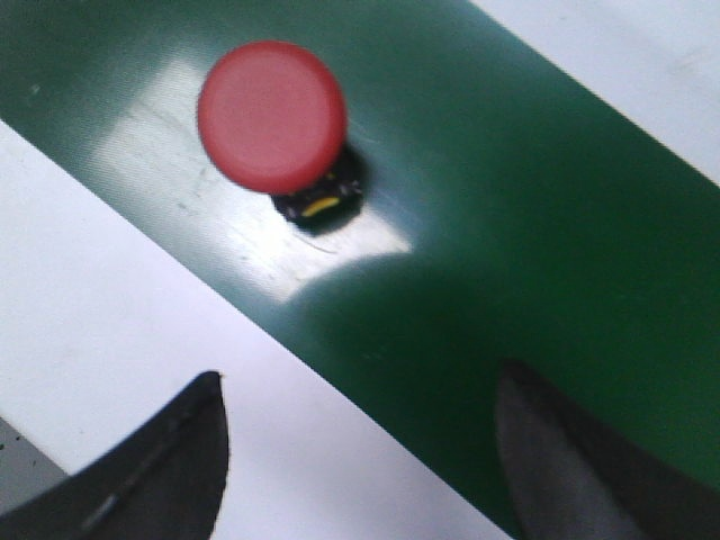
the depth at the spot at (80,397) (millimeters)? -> 283 mm or so.
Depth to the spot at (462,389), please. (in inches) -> I'd say 8.2 in.
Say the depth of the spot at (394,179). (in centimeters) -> It's 21.1 cm away.
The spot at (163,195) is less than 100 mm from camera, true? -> no
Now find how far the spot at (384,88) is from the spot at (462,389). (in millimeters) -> It's about 118 mm.
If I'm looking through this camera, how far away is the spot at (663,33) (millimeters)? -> It's about 276 mm away.
